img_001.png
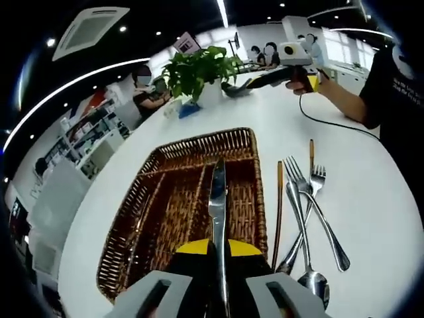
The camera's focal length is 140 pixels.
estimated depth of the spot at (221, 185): 14.9 cm.
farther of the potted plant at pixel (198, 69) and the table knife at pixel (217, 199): The potted plant.
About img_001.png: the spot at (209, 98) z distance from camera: 58.3 cm.
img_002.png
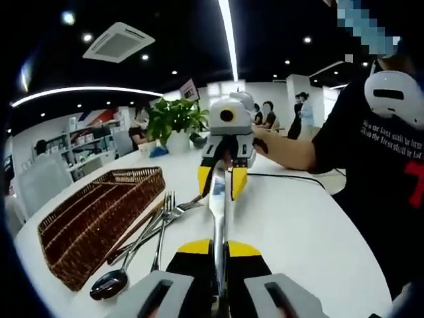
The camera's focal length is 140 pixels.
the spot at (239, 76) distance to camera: 395.8 cm.
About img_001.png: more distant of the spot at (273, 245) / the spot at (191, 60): The spot at (191, 60).
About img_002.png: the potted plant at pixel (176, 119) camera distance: 63.6 cm.
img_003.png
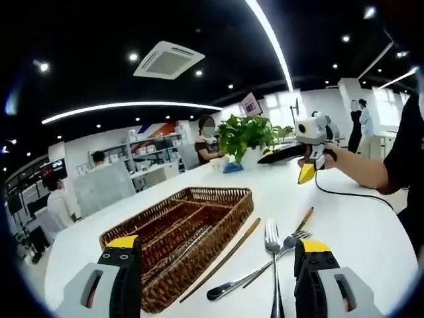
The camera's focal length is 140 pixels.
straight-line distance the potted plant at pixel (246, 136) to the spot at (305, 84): 480.4 cm.
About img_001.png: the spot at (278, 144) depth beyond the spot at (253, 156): 8.1 cm.
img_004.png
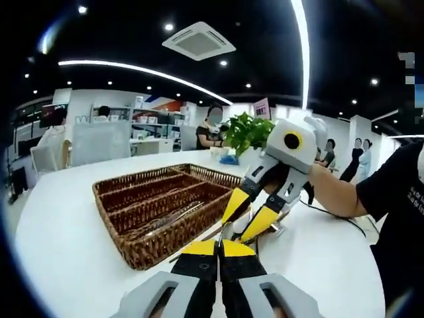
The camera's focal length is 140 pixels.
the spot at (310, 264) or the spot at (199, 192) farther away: The spot at (199, 192).
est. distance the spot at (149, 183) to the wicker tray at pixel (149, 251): 20.1 cm.
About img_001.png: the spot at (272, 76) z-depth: 25.8 cm.
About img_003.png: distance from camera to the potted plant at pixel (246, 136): 66.1 cm.
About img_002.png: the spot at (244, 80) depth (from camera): 411.1 cm.
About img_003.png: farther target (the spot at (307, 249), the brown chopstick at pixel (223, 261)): The brown chopstick at pixel (223, 261).
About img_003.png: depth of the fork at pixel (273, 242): 20.4 cm.
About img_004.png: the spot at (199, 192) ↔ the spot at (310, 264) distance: 28.8 cm.
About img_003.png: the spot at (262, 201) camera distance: 37.5 cm.
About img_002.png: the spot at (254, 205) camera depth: 23.6 cm.
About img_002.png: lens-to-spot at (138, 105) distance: 127.9 cm.
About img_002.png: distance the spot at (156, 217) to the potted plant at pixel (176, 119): 54.9 cm.
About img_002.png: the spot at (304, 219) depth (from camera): 17.8 cm.
